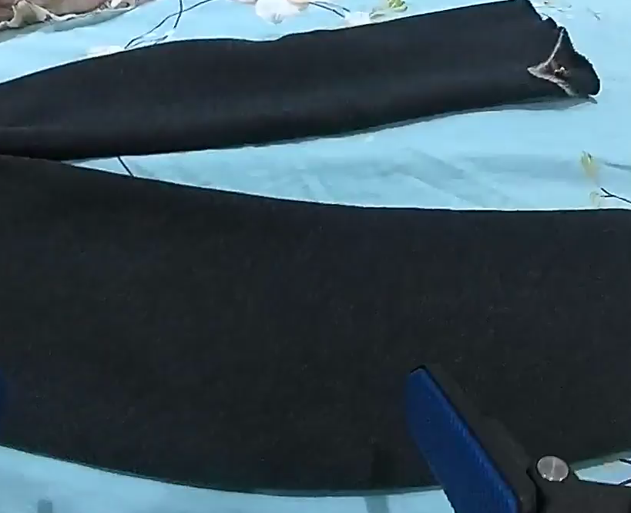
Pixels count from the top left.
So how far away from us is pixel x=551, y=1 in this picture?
Around 33.6cm.
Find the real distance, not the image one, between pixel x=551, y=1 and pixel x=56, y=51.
Around 42.9cm.
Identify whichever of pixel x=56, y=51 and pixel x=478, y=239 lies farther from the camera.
Pixel x=56, y=51.
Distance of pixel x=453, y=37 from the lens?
Around 28.0cm.
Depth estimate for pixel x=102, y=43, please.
Around 32.3cm.
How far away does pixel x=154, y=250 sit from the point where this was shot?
Around 19.7cm.
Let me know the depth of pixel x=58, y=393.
Around 15.9cm.
